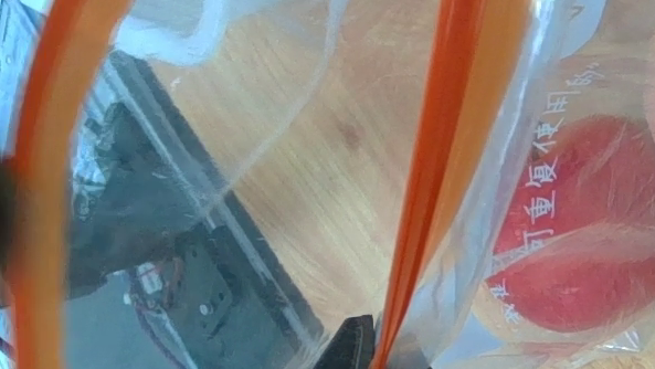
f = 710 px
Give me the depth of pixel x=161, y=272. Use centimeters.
57.0

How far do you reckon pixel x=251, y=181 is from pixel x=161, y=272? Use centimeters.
13.2

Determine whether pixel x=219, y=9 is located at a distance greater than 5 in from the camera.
yes

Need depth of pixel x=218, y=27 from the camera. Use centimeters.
32.0

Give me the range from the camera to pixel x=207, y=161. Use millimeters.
527

